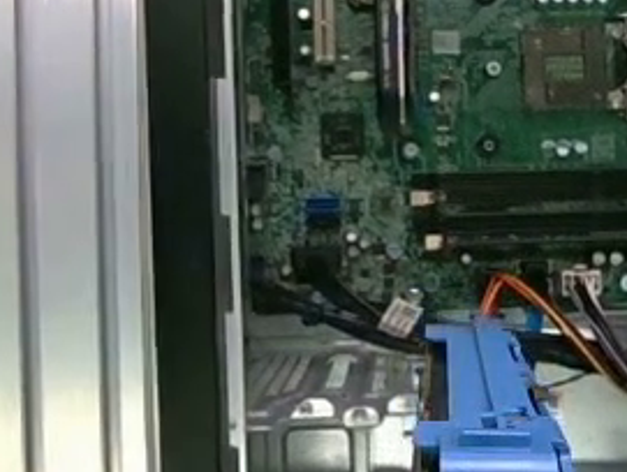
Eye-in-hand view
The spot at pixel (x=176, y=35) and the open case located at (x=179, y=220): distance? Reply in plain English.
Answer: Estimated: 5.9 centimetres.
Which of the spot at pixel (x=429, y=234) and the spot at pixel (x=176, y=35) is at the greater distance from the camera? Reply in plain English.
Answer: That's the spot at pixel (x=429, y=234).
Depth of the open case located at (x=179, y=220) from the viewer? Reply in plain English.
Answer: It's 30.2 centimetres away.
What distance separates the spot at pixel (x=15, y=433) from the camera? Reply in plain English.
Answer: I'd say 49.2 centimetres.
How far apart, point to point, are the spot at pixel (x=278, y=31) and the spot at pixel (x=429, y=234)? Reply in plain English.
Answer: About 12.3 centimetres apart.
